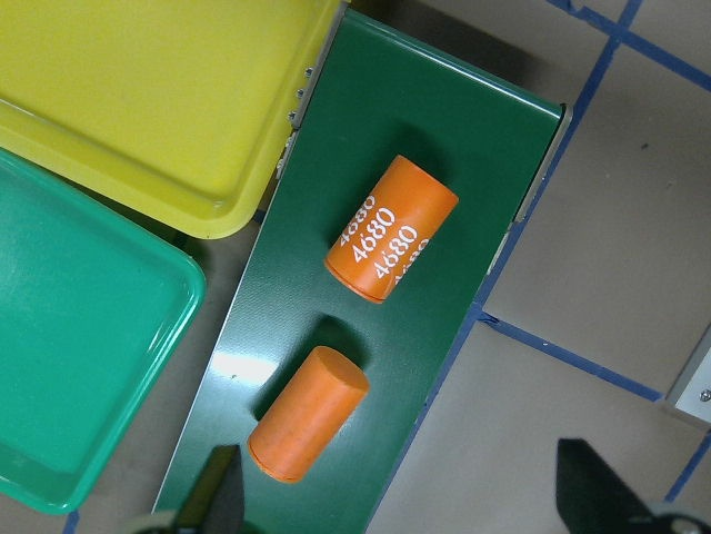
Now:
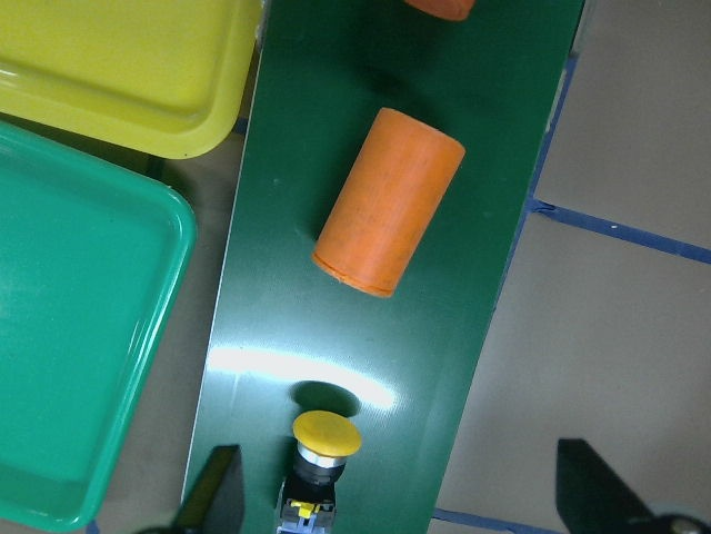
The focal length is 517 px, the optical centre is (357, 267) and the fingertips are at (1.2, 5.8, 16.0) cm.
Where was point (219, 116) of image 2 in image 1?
[240, 211]
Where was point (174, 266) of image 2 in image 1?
[184, 318]
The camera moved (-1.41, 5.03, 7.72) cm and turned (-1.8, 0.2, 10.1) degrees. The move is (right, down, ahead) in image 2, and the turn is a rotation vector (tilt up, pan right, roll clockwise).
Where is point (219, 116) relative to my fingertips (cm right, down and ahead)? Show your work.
Match in image 1: (240, 211)
Lens distortion: small
Corrected for the turn = (240, 211) rotated by (1.8, -0.2, -10.1) degrees = (228, 216)
Disparity in y = 216 − 116 = 100 px
Pixels from centre = 216 − 267 = -51 px
Depth = (focal length × move down − pixels from centre × move ahead) ÷ disparity = (517 × 5.03 − (-51) × 7.72) ÷ 100 = (2600.51 − (-393.72)) ÷ 100 = 2994.23 ÷ 100 = 29.9 cm
Right of the camera = (x − centre x) × depth ÷ focal length = (219 − 357) × 29.9 ÷ 517 = -8.0 cm
Down from the camera = (y − centre y) × depth ÷ focal length = (116 − 267) × 29.9 ÷ 517 = -8.7 cm
Offset = (right, down, depth) − fingertips = (-8.0, -8.7, 29.9) − (1.2, 5.8, 16.0) = (-9.2, -14.5, 13.9) cm
If I closed now, would that point be between the fingertips? no
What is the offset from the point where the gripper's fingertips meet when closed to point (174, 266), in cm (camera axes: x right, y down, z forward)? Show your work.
Match in image 1: (184, 318)
Lens distortion: small
Corrected for the turn = (184, 318) rotated by (1.8, -0.2, -10.1) degrees = (193, 331)
Disparity in y = 331 − 266 = 65 px
Pixels from centre = 331 − 267 = 64 px
Depth = (focal length × move down − pixels from centre × move ahead) ÷ disparity = (517 × 5.03 − 64 × 7.72) ÷ 65 = (2600.51 − 494.08) ÷ 65 = 2106.43 ÷ 65 = 32.4 cm
Right of the camera = (x − centre x) × depth ÷ focal length = (174 − 357) × 32.4 ÷ 517 = -11.5 cm
Down from the camera = (y − centre y) × depth ÷ focal length = (266 − 267) × 32.4 ÷ 517 = -0.1 cm
Offset = (right, down, depth) − fingertips = (-11.5, -0.1, 32.4) − (1.2, 5.8, 16.0) = (-12.7, -5.9, 16.4) cm
If I closed now, would that point be between the fingertips? no
